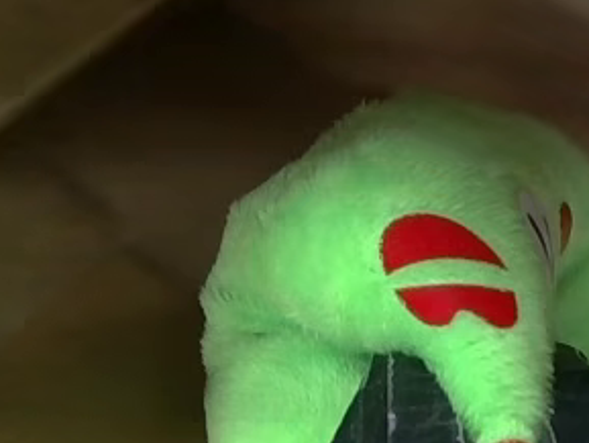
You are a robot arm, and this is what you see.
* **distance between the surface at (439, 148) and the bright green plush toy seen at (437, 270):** 20 millimetres
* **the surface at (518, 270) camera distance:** 78 millimetres
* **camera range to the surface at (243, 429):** 100 millimetres
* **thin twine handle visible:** false
